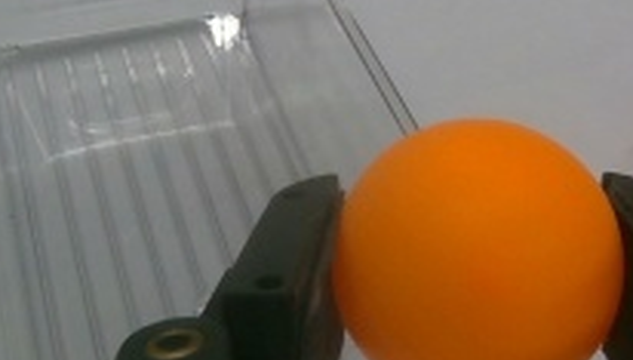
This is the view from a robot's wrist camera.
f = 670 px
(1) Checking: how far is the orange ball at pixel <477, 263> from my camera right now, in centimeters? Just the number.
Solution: 6.7
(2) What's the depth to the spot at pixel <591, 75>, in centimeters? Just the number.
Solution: 27.5
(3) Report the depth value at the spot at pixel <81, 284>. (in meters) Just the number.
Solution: 0.205
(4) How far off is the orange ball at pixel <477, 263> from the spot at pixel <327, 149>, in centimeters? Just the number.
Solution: 17.5
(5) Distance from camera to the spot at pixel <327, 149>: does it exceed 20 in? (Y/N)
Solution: N
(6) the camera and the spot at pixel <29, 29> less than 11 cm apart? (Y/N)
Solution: N
